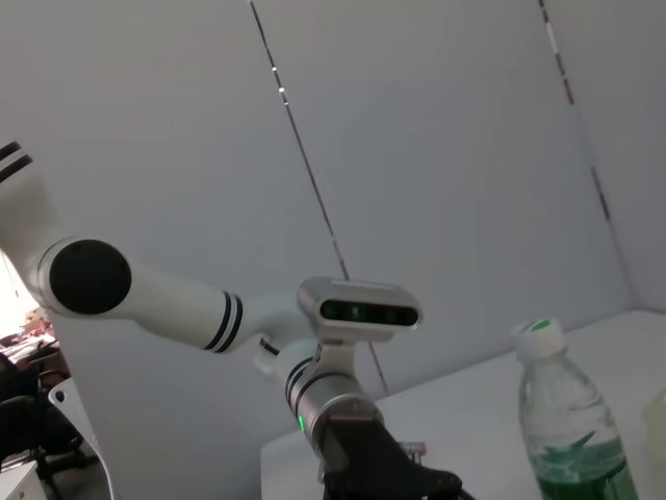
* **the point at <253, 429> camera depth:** 91.2 cm.
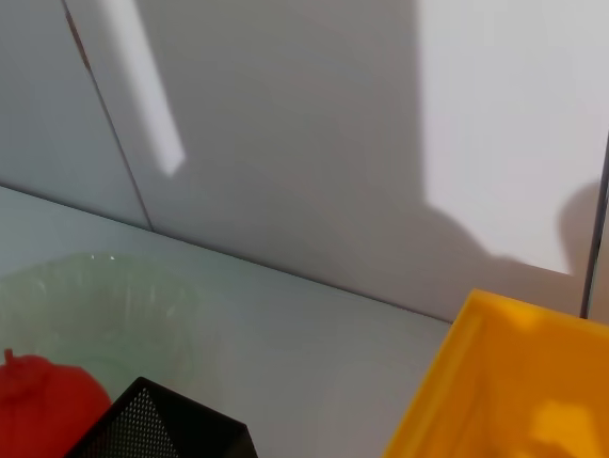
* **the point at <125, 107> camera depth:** 55.3 cm.
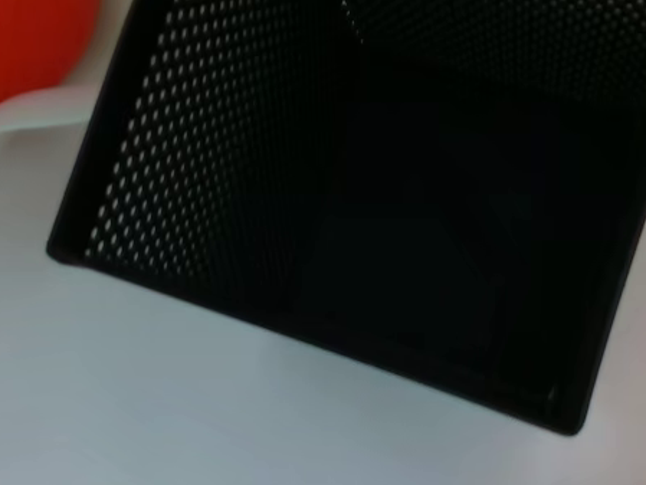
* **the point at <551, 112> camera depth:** 21.2 cm.
